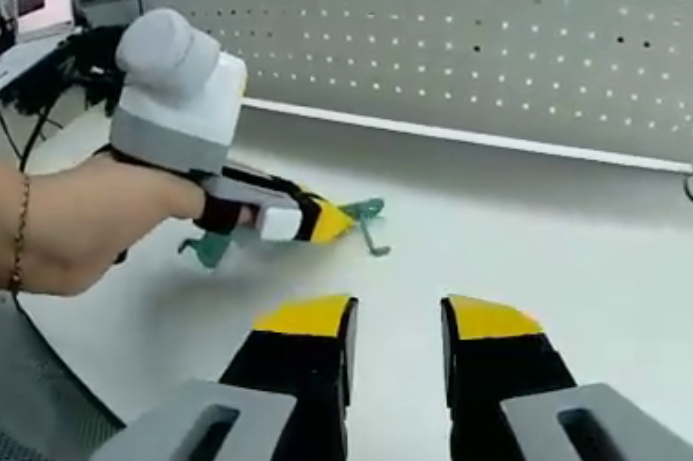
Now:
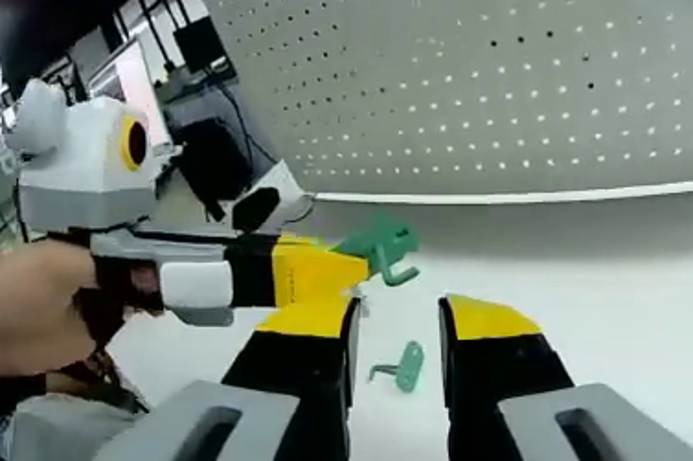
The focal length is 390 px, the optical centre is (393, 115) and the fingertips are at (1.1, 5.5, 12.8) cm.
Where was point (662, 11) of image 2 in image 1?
out of view
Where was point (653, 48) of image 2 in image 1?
[544, 29]
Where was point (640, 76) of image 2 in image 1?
[526, 51]
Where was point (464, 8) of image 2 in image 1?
out of view
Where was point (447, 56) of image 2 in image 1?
out of view
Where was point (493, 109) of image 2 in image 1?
[379, 50]
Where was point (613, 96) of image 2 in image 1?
[495, 63]
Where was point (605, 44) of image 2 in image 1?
[499, 14]
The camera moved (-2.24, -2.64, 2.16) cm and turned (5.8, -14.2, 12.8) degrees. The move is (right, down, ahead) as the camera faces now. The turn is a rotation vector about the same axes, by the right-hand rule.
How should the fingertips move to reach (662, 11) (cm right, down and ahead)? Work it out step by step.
In image 1: out of view, so can't triangulate
Depth ≈ 24.0 cm
Right of the camera ≈ 20.8 cm
Down from the camera ≈ -8.0 cm
From the fingertips = (right, down, depth) − fingertips = (20.8, -8.0, 24.0) − (1.1, 5.5, 12.8) = (19.7, -13.5, 11.2) cm
If I closed now, would that point be between the fingertips? no
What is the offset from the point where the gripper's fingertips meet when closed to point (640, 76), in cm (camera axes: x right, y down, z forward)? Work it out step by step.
In image 1: (526, 51)
Lens distortion: large, but it mostly cancels out here
Without the rotation = (526, 51) rotated by (-5.8, 14.2, -12.8) degrees = (626, 43)
Parallax in y = 43 − 76 = -33 px
Pixels from centre = 43 − 115 = -72 px
Depth = (focal length × move down − pixels from centre × move ahead) / parallax = (390 × (-2.64) − (-72) × 2.16) / (-33) = (-1029.6 − (-155.52)) / (-33) = -874.08 / (-33) = 26.5 cm
Right of the camera ≈ 19.8 cm
Down from the camera ≈ -3.1 cm
From the fingertips = (right, down, depth) − fingertips = (19.8, -3.1, 26.5) − (1.1, 5.5, 12.8) = (18.7, -8.6, 13.7) cm
If I closed now, would that point be between the fingertips? no
